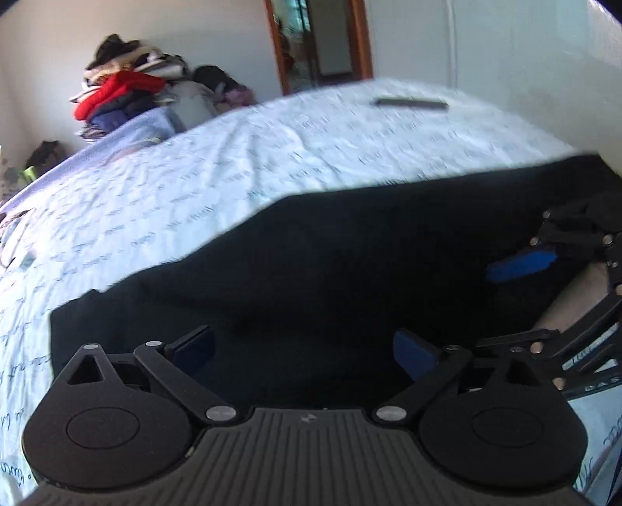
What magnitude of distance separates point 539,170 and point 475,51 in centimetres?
80.9

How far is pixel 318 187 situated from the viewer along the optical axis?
0.329 m

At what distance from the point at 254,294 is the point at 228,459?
0.176 meters

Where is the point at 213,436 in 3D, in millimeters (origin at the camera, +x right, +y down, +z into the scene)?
(-20, 38, 52)

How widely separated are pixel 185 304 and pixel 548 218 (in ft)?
0.958

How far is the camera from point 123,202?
0.417m

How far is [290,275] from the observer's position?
0.228m

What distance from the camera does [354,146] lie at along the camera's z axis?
0.400m

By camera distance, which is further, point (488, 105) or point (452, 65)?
point (452, 65)

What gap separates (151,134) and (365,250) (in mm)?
1089

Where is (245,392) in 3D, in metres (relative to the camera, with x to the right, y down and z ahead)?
(-0.038, 0.081, 0.162)

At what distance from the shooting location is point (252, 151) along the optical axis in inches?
17.56

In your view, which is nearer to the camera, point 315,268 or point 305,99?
point 315,268

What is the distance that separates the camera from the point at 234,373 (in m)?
0.173

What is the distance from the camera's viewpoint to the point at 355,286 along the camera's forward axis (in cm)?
20.9

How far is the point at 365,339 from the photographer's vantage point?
0.577 ft

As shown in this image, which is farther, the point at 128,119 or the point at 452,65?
the point at 128,119

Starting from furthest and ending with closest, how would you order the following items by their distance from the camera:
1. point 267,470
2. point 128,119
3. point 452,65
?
1. point 128,119
2. point 452,65
3. point 267,470

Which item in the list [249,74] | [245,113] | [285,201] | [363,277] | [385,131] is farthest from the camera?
[249,74]

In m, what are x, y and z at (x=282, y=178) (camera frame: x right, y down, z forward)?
(-0.032, -0.105, 0.361)

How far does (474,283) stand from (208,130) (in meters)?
0.633

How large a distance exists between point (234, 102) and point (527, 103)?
6.895ft

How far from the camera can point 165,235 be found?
0.314 metres
